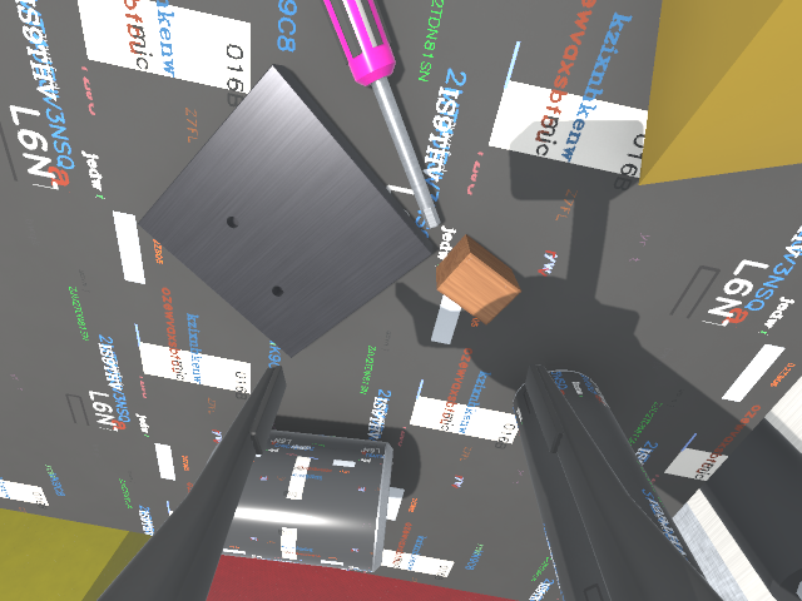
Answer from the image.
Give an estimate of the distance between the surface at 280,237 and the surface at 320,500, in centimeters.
14.7 centimeters
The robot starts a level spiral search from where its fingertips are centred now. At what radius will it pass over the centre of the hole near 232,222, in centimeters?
9.2 centimeters
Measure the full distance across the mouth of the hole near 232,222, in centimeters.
0.6 centimeters
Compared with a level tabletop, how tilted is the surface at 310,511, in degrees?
44 degrees
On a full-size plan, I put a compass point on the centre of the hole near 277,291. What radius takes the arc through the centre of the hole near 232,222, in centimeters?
4.1 centimeters
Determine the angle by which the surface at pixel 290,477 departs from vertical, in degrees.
21 degrees
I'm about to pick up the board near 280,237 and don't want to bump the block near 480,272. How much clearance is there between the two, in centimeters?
1.0 centimeters
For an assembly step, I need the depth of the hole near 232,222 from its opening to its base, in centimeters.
0.5 centimeters
